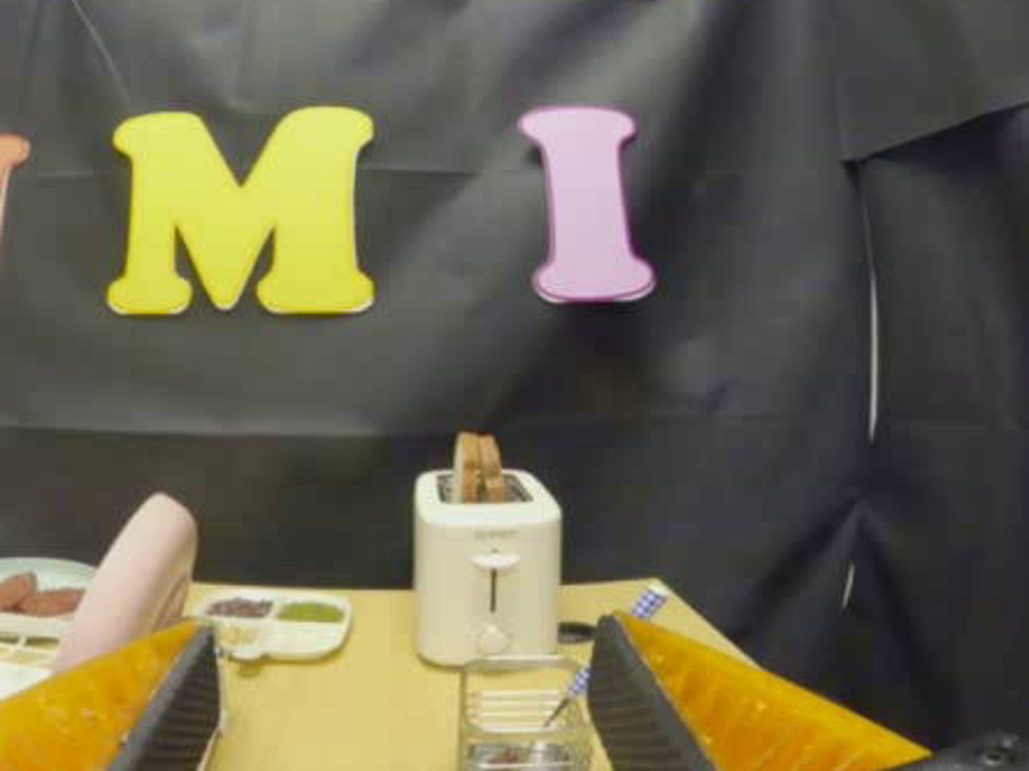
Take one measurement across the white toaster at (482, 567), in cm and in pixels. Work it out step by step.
True size ≈ 12.0 cm
Edges: (414, 567), (558, 567)
Apparent size = 558 - 414 = 144 px
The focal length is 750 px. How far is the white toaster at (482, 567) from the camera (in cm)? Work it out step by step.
Distance = focal length * true size / apparent size = 750 * 12.0 / 144 = 62.5 cm
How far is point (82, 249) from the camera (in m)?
0.915
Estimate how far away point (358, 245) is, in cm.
95.1
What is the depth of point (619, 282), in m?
0.969
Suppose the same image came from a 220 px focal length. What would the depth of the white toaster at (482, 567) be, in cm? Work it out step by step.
Distance = focal length * true size / apparent size = 220 * 12.0 / 144 = 18.3 cm
